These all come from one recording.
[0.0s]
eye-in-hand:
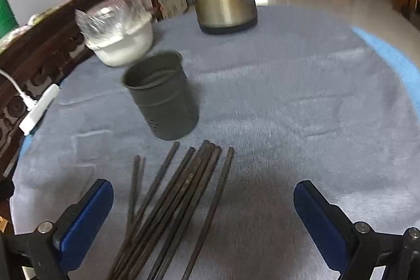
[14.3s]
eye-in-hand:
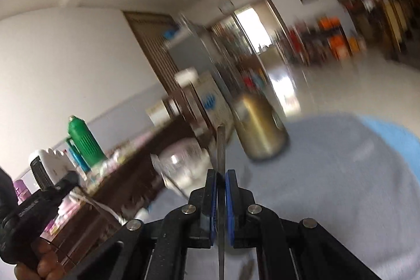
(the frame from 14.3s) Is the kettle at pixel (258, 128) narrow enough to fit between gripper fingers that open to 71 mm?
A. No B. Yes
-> A.
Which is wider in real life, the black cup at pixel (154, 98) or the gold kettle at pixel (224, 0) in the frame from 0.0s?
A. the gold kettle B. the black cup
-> A.
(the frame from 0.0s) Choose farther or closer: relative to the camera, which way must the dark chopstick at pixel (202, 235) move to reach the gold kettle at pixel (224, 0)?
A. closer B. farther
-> B.
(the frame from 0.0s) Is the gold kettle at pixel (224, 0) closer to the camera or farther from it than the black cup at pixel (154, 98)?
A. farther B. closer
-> A.
